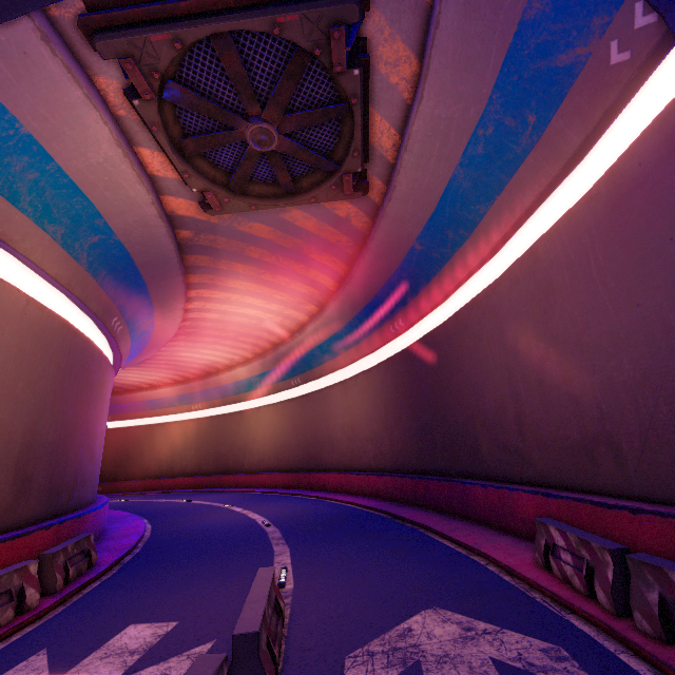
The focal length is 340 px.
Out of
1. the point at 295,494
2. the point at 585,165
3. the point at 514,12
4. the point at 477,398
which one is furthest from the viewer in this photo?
the point at 295,494

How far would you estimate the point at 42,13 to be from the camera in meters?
6.73

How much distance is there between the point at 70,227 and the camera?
10242 millimetres

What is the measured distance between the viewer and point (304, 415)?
29031mm

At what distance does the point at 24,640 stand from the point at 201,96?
1170 cm

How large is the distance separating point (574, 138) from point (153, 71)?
9173 mm

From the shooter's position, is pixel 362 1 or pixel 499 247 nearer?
pixel 362 1

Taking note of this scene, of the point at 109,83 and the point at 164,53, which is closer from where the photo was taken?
the point at 164,53

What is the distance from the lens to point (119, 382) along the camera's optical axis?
3803cm

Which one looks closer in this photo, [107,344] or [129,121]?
[129,121]

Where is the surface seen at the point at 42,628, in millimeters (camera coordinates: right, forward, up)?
(-5657, 6477, -5576)

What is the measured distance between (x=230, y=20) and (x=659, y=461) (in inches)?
460

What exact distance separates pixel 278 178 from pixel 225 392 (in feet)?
98.3

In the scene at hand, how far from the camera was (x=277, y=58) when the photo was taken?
25.9ft

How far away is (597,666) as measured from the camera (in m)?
4.21

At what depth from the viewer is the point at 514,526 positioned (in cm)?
967

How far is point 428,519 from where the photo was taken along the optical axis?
12531 millimetres

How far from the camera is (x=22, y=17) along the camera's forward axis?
21.0ft

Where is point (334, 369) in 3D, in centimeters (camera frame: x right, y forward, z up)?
(-20, 2539, -242)

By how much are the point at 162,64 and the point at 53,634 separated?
37.6ft

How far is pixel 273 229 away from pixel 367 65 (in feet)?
25.6

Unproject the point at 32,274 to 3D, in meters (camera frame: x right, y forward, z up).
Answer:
(-9.29, 10.27, 1.91)

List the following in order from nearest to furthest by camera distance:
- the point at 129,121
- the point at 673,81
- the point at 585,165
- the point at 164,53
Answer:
the point at 673,81
the point at 164,53
the point at 585,165
the point at 129,121
